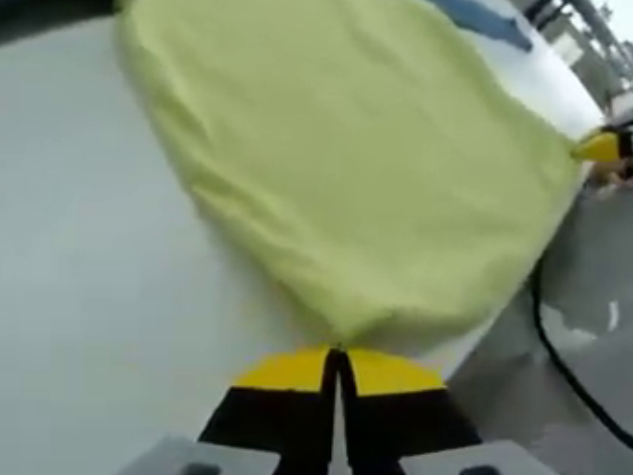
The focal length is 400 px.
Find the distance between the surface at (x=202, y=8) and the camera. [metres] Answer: 0.199 m
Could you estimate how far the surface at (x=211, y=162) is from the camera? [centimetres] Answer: 15.9 cm
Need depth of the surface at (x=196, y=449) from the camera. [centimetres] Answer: 6.8 cm
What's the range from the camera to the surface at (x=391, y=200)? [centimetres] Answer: 20.4 cm
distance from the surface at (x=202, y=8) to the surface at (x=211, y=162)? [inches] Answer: 4.4 in
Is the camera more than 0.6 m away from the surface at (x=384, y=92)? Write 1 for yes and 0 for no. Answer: 0
